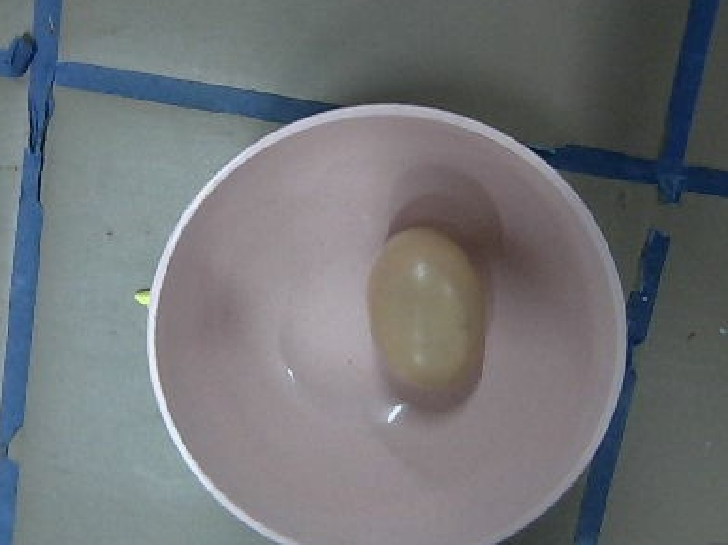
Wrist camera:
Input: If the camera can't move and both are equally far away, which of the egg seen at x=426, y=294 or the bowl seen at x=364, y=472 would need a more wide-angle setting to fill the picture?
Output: The bowl
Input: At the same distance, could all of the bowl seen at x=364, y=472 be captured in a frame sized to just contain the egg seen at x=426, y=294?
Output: No
